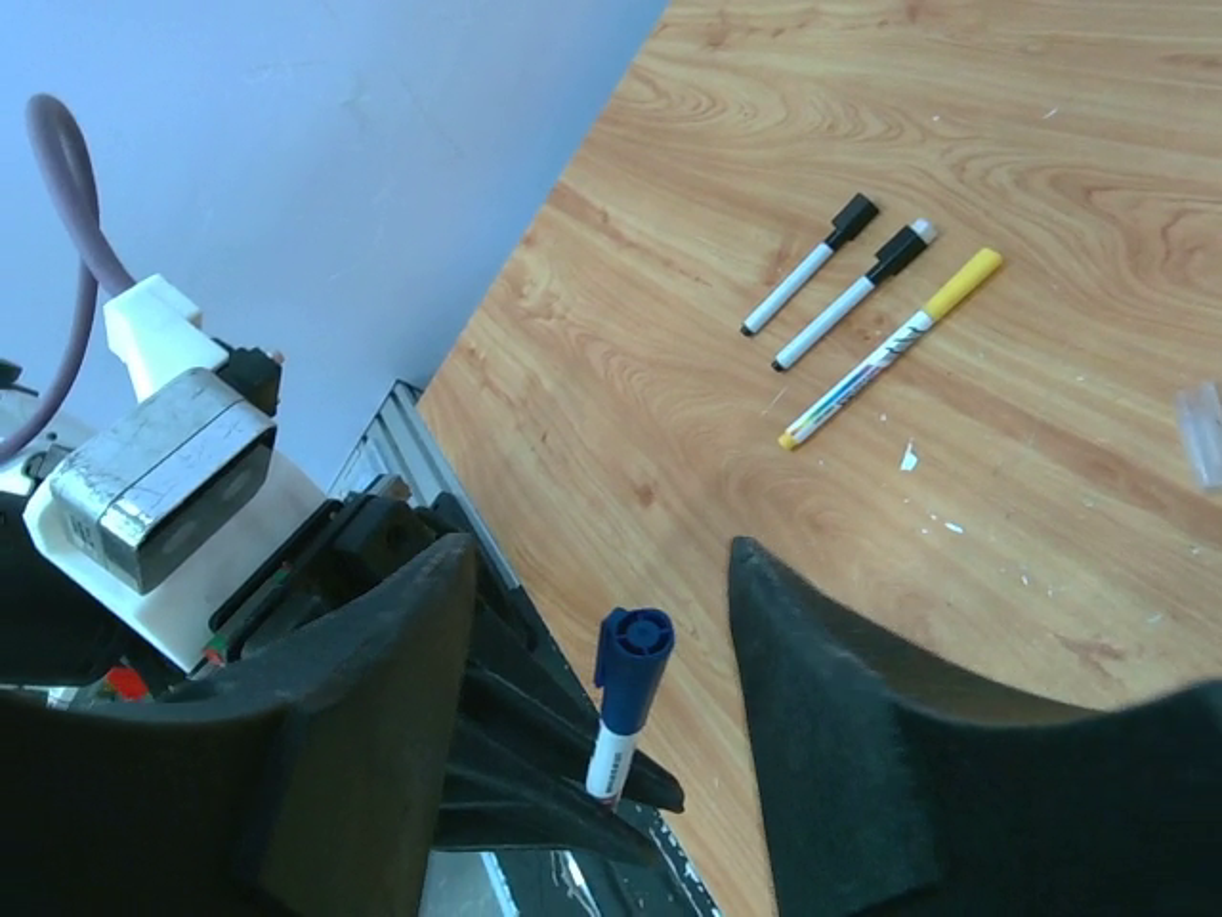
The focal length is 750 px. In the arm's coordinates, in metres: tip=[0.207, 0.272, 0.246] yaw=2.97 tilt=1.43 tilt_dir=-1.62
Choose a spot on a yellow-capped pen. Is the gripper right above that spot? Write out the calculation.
Yellow-capped pen: at (986, 258)
Spot straight below the gripper: (981, 713)
Error right in the picture ≈ 0.056 m
Error up in the picture ≈ 0.204 m
Picture right, in the arm's axes = (cos(yaw), sin(yaw)) = (cos(2.97), sin(2.97)) = (-0.985, 0.171)
Picture up, in the arm's axes = (-sin(yaw), cos(yaw)) = (-0.171, -0.985)
Move = error right * picture right + error up * picture up = 0.056 * (-0.985, 0.171) + 0.204 * (-0.171, -0.985) = (-0.090, -0.191) m
Target = tip + move = (0.207, 0.272) + (-0.090, -0.191) = (0.117, 0.081) m
Length of the move = sqrt((-0.090)^2 + (-0.191)^2) = 0.211 m
Lined up (within 0.02 m)? 0.211 >= 0.02, so no
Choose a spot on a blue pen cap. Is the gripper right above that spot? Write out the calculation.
Blue pen cap: at (634, 639)
Spot straight below the gripper: (981, 713)
Error right in the picture ≈ 0.009 m (measured parallel to the ground, though from here the point appears left of the landing spot)
Error up in the picture ≈ -0.018 m (measured parallel to the ground, though from here the point appears above the landing spot)
Picture right, in the arm's axes = (cos(yaw), sin(yaw)) = (cos(2.97), sin(2.97)) = (-0.985, 0.171)
Picture up, in the arm's axes = (-sin(yaw), cos(yaw)) = (-0.171, -0.985)
Move = error right * picture right + error up * picture up = 0.009 * (-0.985, 0.171) + (-0.018) * (-0.171, -0.985) = (-0.006, 0.019) m
Target = tip + move = (0.207, 0.272) + (-0.006, 0.019) = (0.201, 0.291) m
Length of the move = sqrt((-0.006)^2 + 0.019^2) = 0.01992 m
Lined up (within 0.02 m)? 0.01992 < 0.02, so yes
